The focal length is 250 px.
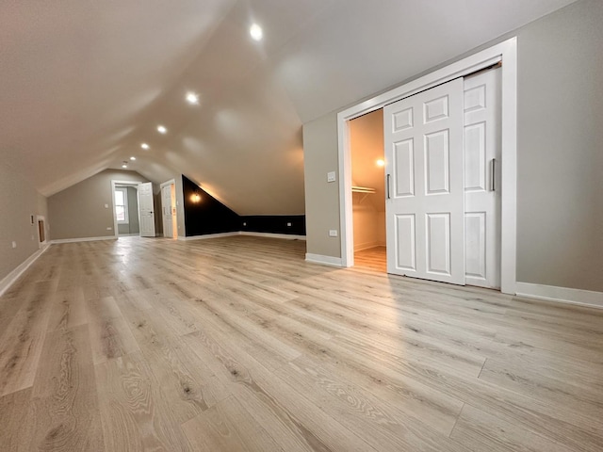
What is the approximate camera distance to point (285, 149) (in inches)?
173

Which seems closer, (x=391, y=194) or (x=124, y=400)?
(x=124, y=400)

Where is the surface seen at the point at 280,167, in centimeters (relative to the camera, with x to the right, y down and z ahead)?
(-43, -119, 496)

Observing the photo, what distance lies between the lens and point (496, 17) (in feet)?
6.15

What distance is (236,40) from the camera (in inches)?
111

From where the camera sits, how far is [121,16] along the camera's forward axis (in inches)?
74.2

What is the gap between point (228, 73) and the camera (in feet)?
11.1

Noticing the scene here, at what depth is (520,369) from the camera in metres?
1.10

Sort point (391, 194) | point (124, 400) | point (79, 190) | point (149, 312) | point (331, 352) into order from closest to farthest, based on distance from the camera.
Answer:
1. point (124, 400)
2. point (331, 352)
3. point (149, 312)
4. point (391, 194)
5. point (79, 190)

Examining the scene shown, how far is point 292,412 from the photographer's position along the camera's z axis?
2.94ft

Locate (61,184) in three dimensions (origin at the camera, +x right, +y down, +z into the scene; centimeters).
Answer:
(-663, -116, 678)

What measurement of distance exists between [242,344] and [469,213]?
7.34ft

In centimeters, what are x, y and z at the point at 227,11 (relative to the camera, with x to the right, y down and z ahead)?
(-73, -212, 243)

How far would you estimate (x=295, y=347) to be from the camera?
1.35 m

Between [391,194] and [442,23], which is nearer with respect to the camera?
[442,23]

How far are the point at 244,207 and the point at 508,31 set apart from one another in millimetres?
6905

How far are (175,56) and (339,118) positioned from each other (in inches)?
82.7

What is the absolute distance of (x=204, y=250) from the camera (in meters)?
5.28

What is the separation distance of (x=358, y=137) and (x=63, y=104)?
141 inches

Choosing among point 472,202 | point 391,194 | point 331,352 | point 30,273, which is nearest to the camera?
point 331,352

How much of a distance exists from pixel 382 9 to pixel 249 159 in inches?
144

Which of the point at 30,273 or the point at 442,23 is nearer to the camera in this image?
the point at 442,23

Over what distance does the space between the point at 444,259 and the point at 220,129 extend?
14.4ft
